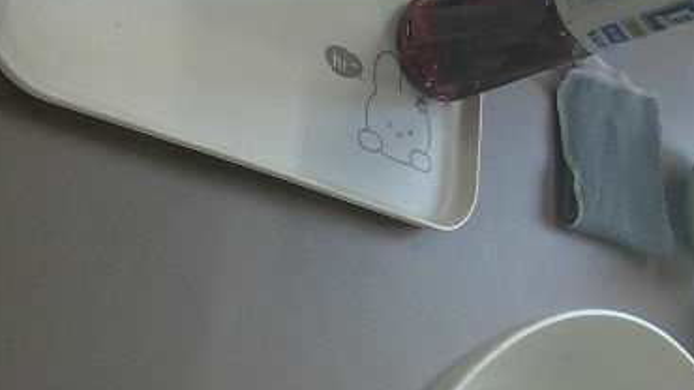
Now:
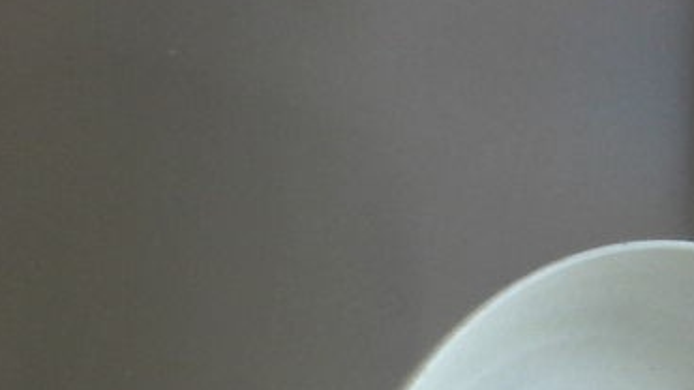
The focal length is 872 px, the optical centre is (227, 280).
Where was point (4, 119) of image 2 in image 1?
out of view
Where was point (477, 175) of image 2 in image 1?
out of view
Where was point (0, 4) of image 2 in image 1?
out of view
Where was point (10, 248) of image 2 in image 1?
out of view
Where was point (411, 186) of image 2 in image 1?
out of view
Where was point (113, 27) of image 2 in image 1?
out of view
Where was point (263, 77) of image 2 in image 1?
out of view
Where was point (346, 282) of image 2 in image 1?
out of view
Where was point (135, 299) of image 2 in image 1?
out of view
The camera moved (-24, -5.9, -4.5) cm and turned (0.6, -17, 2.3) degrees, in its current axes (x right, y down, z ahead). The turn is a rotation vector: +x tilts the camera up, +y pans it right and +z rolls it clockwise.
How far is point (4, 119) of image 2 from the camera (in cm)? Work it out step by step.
Match in image 1: out of view, so can't triangulate
Depth ≈ 29.2 cm
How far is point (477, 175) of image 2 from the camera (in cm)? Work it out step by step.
Match in image 1: out of view, so can't triangulate
Depth ≈ 35.6 cm
